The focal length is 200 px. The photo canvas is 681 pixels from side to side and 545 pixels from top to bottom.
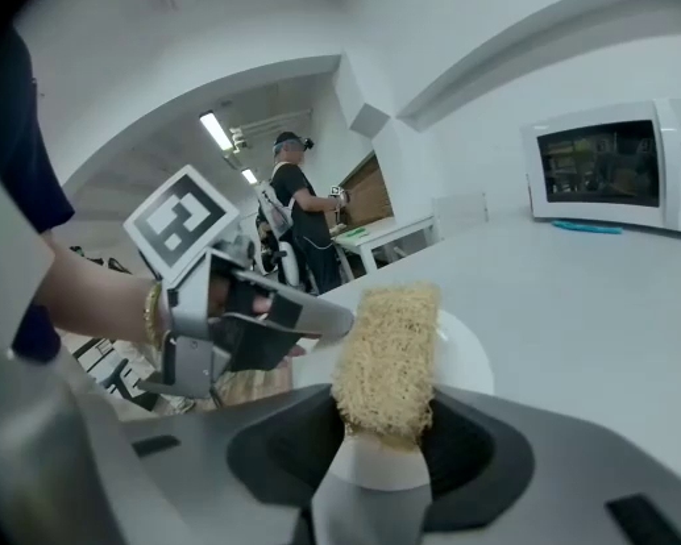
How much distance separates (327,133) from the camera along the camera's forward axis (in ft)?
9.38

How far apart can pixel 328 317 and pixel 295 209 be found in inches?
51.18

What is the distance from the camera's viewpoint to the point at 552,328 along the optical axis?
114mm

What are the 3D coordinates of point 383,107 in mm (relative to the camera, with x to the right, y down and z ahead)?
(268, -1211, 1205)

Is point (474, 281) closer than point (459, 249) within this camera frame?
Yes

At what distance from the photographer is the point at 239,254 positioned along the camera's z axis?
0.504 feet

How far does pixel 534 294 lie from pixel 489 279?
0.241 feet

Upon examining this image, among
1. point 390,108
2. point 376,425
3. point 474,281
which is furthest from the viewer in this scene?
point 390,108

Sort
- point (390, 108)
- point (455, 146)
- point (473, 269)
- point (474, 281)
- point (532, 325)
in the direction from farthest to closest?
point (390, 108)
point (455, 146)
point (473, 269)
point (474, 281)
point (532, 325)

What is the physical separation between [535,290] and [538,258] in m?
0.11

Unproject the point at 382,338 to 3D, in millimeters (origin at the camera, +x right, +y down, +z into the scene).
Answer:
(20, 33, 92)

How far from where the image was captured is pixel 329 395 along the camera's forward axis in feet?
0.29

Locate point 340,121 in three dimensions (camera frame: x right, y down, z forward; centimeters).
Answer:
(-6.0, -194.6, 227.0)

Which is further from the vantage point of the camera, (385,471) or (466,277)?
(466,277)

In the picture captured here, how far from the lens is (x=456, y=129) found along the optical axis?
0.95 meters

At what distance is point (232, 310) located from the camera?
14.1cm

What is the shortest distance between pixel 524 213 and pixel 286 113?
4.05 meters

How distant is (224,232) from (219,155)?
5.08 metres

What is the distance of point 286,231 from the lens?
4.718ft

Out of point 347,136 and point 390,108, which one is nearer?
point 390,108

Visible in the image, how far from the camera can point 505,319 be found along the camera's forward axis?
0.515 feet

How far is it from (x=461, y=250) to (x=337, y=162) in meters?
3.03

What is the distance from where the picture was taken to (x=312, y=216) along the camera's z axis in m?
1.36
